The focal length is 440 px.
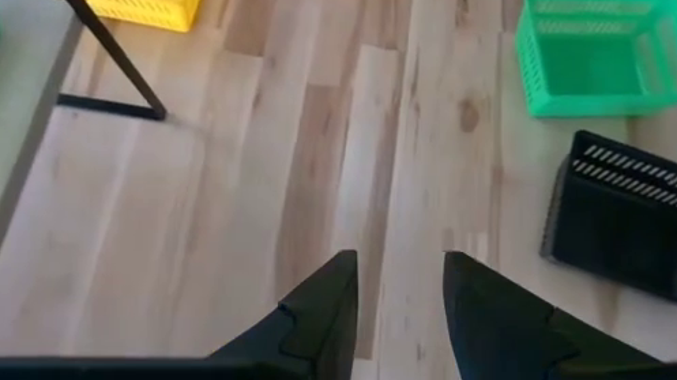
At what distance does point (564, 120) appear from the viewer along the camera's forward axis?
1.348ft

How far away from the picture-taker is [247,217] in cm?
37.1

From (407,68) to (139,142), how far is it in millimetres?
250

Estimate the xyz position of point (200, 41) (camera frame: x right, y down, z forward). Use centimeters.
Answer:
(-12.7, -13.8, 42.0)

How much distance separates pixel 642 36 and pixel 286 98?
36.8cm

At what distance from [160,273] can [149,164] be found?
93 mm

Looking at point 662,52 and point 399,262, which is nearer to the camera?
point 399,262

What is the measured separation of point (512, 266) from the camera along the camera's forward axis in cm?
36.7

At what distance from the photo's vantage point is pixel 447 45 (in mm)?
431

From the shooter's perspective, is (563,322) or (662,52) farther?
(662,52)

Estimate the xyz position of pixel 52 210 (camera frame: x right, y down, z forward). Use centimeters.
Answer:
(-22.8, 1.6, 36.6)

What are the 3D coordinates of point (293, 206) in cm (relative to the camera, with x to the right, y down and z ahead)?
(-3.7, 1.4, 37.6)

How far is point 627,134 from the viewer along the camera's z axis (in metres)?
0.410

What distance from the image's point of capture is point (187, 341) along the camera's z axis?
1.117 feet

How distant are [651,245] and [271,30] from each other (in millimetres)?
402

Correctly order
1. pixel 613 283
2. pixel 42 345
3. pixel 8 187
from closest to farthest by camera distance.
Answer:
pixel 8 187 → pixel 42 345 → pixel 613 283

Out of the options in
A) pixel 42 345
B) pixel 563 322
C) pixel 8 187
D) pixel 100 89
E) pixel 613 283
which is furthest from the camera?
pixel 100 89

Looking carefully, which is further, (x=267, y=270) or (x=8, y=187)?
(x=267, y=270)

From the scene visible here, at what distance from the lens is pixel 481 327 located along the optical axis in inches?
3.10

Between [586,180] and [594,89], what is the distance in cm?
10.2

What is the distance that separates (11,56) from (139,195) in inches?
5.99

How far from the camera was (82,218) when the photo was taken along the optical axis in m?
0.365

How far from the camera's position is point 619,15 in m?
0.418
